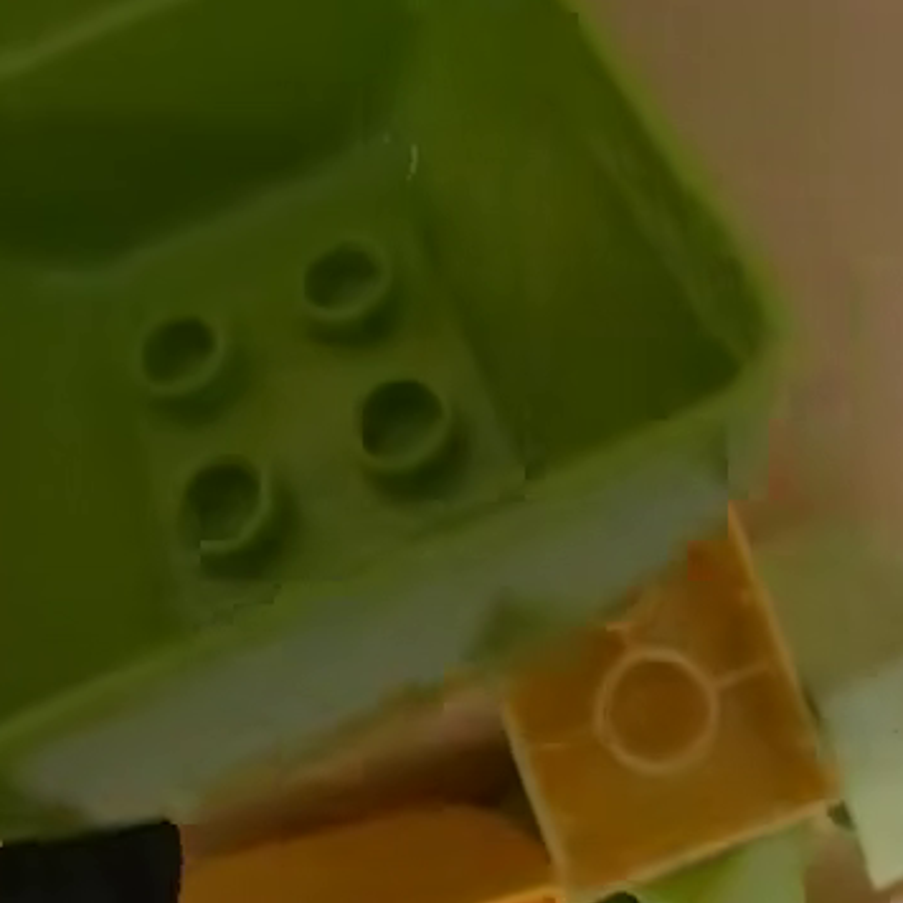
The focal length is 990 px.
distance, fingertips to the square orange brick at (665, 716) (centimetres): 2.0
